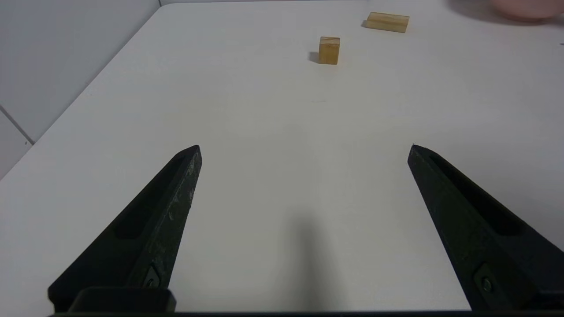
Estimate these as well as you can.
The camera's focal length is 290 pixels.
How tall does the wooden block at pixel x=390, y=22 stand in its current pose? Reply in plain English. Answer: Its top is 18 mm up.
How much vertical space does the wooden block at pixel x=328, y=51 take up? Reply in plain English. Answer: It stands 25 mm high.
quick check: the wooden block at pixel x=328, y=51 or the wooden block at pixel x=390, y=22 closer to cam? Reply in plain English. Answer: The wooden block at pixel x=328, y=51 sits closer.
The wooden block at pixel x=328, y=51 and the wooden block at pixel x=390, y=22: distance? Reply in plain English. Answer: Best guess: 145 mm.
